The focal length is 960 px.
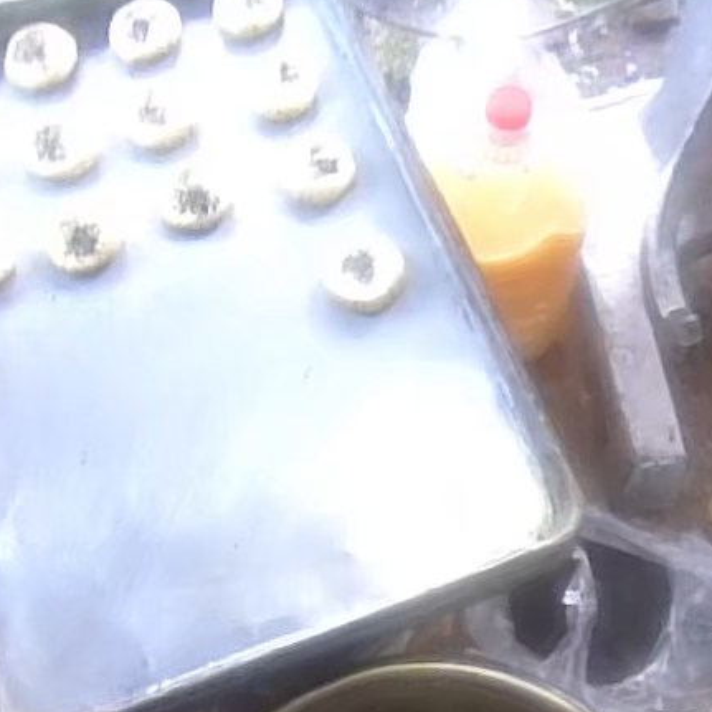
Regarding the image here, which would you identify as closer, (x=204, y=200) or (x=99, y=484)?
(x=99, y=484)

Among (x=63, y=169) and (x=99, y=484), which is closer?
(x=99, y=484)

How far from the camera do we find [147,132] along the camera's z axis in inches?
31.85

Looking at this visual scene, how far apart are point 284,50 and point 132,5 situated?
0.132 metres

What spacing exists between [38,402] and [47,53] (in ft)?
1.026

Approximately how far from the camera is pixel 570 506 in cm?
60.4

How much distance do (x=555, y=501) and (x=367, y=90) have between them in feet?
1.220

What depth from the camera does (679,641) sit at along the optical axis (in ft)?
2.710

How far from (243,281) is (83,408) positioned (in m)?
0.147

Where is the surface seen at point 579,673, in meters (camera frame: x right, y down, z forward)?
(0.174, 0.247, 0.722)

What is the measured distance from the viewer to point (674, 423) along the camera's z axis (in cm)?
87.7

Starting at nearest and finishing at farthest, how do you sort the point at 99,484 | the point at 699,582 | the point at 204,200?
the point at 99,484 < the point at 204,200 < the point at 699,582

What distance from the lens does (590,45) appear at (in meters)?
2.178

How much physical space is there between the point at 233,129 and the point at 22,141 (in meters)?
0.168

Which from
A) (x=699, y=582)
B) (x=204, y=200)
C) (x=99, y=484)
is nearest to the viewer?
(x=99, y=484)

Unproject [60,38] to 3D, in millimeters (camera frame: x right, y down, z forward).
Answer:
(-243, -261, 824)

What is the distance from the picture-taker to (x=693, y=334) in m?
0.748

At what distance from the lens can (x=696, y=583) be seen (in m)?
0.861

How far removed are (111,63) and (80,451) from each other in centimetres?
34.6

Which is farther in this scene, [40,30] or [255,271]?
[40,30]

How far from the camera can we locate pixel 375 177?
73.1 cm

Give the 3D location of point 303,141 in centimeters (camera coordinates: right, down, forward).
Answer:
(-4.0, -17.1, 78.2)

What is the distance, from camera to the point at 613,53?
2170 millimetres
